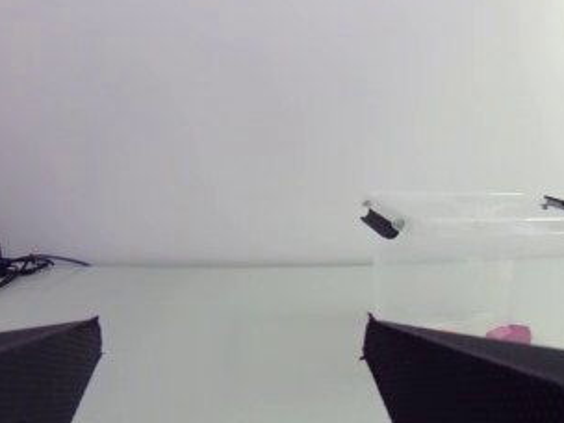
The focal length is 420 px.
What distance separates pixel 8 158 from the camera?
0.73 m

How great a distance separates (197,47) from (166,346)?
0.53 meters

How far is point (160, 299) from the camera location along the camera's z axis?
635 mm

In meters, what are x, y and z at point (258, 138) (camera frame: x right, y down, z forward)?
(-0.041, -0.135, 0.767)

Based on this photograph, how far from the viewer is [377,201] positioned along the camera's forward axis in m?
0.52

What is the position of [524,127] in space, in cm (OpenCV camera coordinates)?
(53.6, -18.4, 80.3)

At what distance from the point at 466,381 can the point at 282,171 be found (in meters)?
0.72

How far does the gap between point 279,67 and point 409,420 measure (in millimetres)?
729

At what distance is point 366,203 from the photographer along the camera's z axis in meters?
0.51

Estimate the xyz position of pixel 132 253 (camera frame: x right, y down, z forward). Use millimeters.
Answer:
(-294, 83, 791)

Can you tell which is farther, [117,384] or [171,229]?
[171,229]

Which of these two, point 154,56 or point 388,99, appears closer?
point 154,56

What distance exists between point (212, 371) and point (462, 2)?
0.82 meters

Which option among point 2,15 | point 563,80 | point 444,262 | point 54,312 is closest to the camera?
point 444,262

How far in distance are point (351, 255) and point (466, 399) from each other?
2.525 feet

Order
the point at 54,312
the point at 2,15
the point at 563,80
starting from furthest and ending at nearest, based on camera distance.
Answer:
the point at 563,80
the point at 2,15
the point at 54,312

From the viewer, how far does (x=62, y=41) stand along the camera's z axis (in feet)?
2.28

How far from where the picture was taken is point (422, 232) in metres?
0.38

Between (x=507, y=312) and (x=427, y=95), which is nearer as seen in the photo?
(x=507, y=312)

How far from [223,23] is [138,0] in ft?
0.56

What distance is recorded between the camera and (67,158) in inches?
29.29

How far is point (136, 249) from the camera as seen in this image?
790 mm

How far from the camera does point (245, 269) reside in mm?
789
